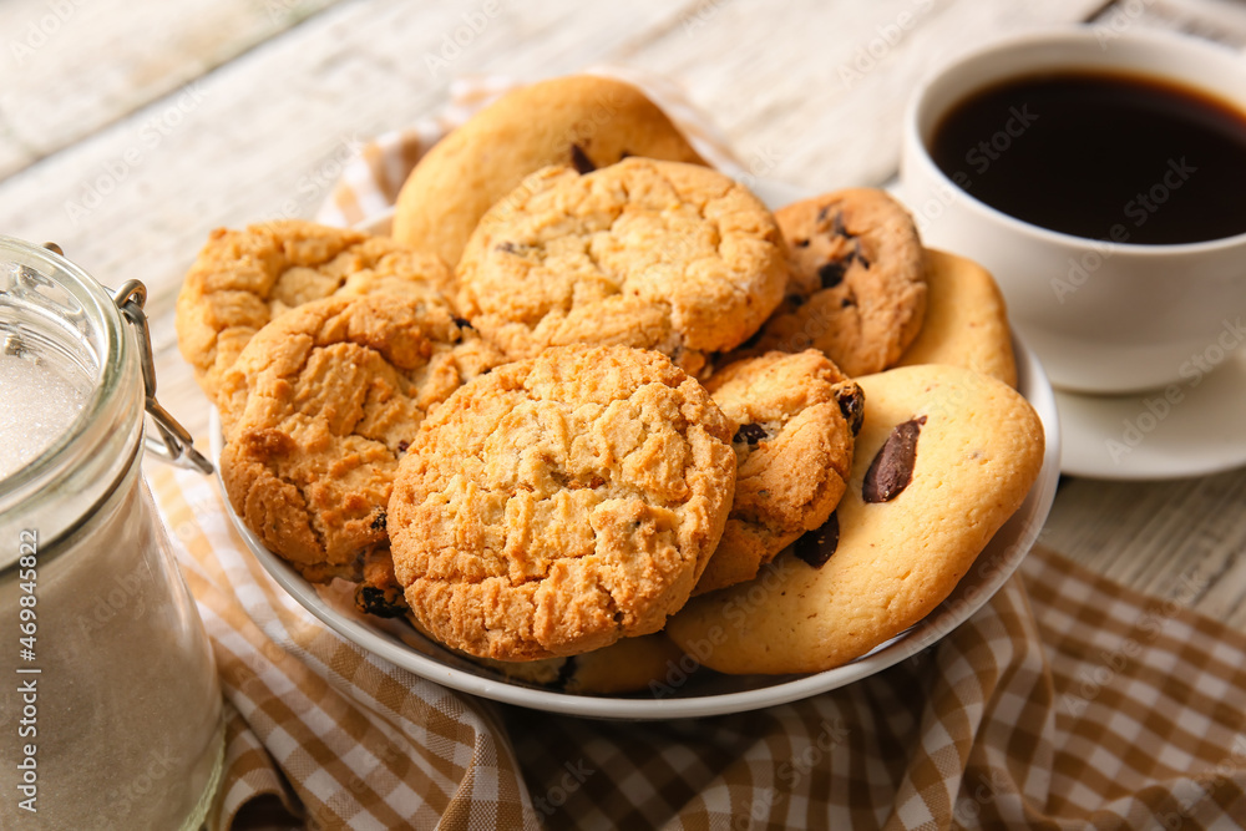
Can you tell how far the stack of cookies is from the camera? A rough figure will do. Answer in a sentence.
The distance from the camera to the stack of cookies is 37 centimetres.
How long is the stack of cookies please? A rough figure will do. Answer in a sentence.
Measured along its longest side, the stack of cookies is about 20 centimetres.
